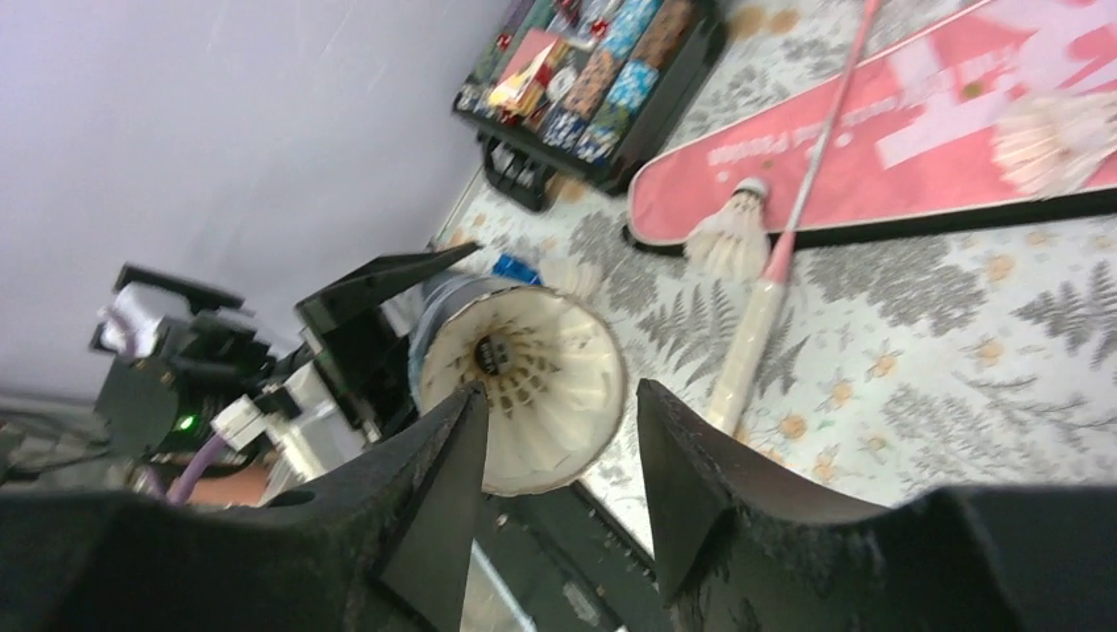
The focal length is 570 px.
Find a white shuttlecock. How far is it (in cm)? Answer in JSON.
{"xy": [1057, 128], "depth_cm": 33.0}
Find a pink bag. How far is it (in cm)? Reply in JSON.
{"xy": [909, 170], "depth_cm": 41.4}
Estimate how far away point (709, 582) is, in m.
0.08
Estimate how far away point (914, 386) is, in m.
0.39
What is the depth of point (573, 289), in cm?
55.2
